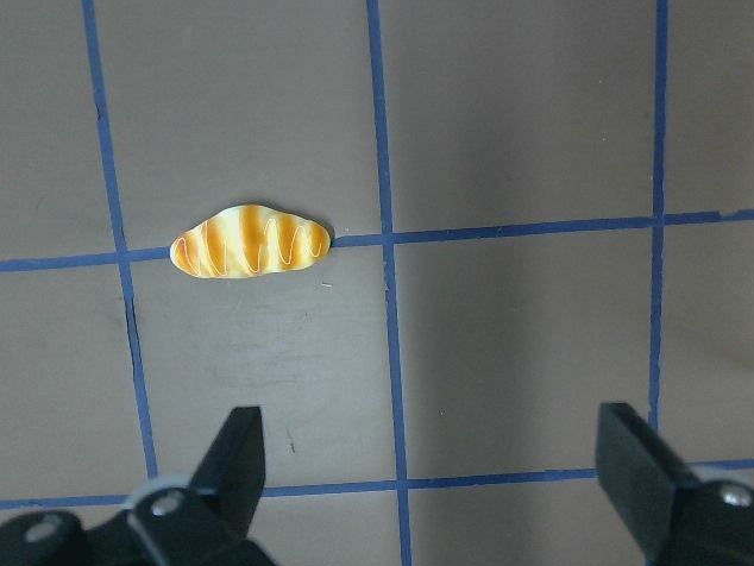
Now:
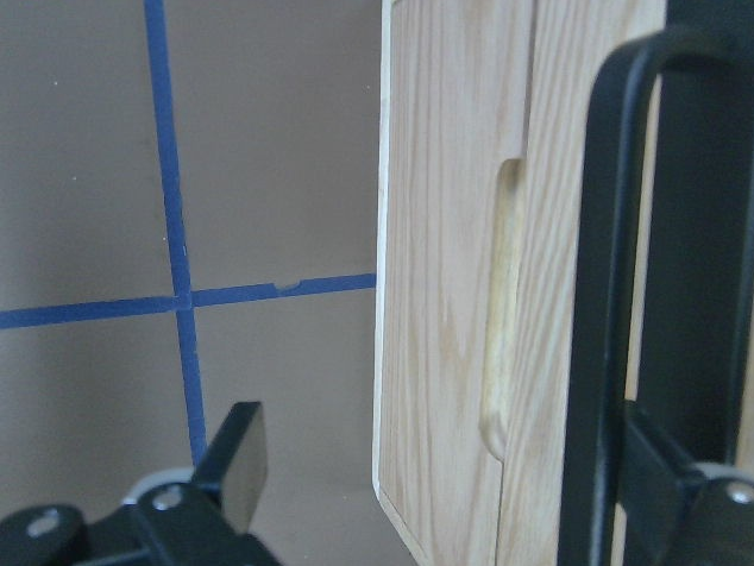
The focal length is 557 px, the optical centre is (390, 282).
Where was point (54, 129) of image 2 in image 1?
[595, 108]
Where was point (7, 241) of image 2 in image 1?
[561, 179]
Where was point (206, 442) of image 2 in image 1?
[660, 322]
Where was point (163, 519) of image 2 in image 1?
on the gripper
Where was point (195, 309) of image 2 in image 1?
[665, 227]
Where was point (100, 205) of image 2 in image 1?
[615, 156]
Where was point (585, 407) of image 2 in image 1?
out of view
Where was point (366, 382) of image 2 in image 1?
out of view
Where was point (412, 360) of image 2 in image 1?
out of view
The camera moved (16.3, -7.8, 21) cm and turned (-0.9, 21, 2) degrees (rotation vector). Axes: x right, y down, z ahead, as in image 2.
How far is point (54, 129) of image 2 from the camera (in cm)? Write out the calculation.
Same point in image 1: (595, 108)
Lens distortion: small
With the camera's turn undone = (595, 108) rotated by (0.9, -21, -2) degrees = (377, 106)
Disparity in x = 377 - 54 = 323 px
Pixels from centre = 377 - 390 = -13 px
Depth = (focal length * move right - pixels from centre * move ahead) / disparity = (557 * 16.3 - (-13) * 21) / 323 = (9079.1 - (-273)) / 323 = 9352.1 / 323 = 29.0 cm
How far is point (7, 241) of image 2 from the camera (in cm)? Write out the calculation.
Same point in image 1: (561, 179)
Lens distortion: small
With the camera's turn undone = (561, 179) rotated by (0.9, -21, -2) degrees = (348, 172)
Disparity in x = 348 - 7 = 341 px
Pixels from centre = 348 - 390 = -42 px
Depth = (focal length * move right - pixels from centre * move ahead) / disparity = (557 * 16.3 - (-42) * 21) / 341 = (9079.1 - (-882)) / 341 = 9961.1 / 341 = 29.2 cm
